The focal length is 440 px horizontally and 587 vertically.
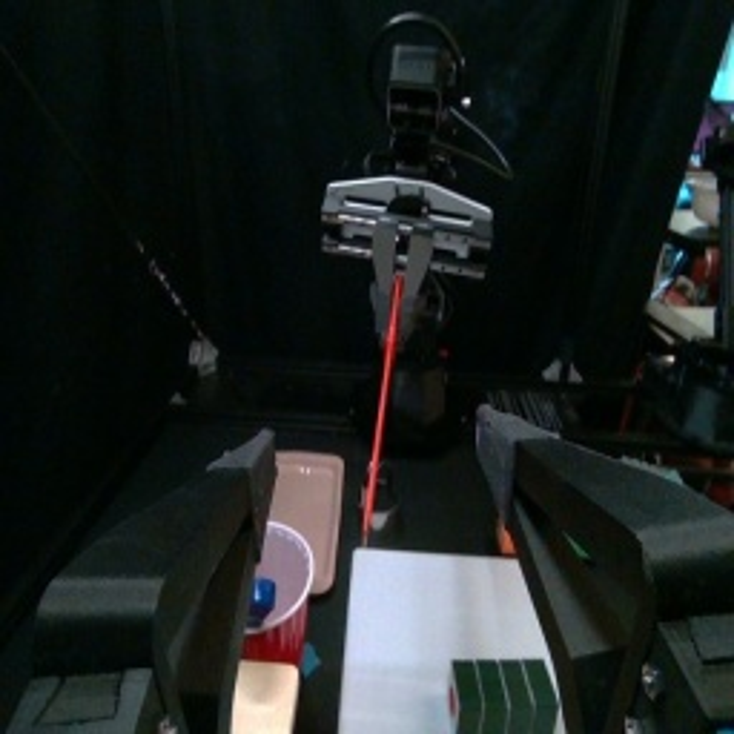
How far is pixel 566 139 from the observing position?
2.636 ft

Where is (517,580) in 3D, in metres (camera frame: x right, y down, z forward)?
(0.179, 0.184, 0.525)

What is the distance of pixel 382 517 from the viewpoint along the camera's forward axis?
1.914ft

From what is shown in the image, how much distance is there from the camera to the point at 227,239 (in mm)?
892

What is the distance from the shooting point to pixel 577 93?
0.784 m

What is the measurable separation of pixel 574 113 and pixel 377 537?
66.4cm

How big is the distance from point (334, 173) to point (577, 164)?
1.493 ft

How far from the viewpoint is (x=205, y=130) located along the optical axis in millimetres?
834

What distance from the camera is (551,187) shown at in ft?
2.708

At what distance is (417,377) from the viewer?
2.288 feet

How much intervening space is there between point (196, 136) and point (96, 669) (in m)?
0.907

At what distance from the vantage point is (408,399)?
707 mm

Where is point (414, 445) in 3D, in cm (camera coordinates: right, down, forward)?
(7.6, 8.7, 72.2)

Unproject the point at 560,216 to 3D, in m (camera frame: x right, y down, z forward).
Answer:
(0.368, -0.226, 0.838)

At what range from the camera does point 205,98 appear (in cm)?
81.8
